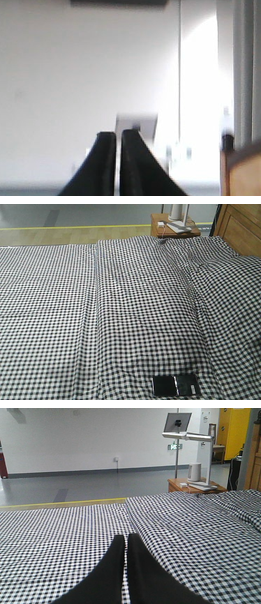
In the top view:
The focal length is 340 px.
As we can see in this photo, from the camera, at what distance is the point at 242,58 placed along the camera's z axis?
1.433 metres

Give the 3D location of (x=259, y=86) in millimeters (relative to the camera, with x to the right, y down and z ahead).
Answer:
(483, -44, 1321)

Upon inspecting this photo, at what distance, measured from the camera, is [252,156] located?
1348mm

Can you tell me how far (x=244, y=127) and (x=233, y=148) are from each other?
0.527 feet

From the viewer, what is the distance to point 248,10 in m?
1.400

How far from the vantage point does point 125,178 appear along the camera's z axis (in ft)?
0.325

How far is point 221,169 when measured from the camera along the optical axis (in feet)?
5.295

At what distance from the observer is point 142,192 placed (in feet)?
0.263

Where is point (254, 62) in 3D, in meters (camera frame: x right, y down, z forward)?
(0.479, -0.139, 1.351)

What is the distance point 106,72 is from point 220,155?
3178mm

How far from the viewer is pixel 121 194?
113mm

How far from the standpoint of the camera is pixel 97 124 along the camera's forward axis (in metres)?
4.652

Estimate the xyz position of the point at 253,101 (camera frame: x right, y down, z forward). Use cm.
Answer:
(47.2, 1.2, 135.3)

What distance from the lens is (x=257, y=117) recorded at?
4.351 feet
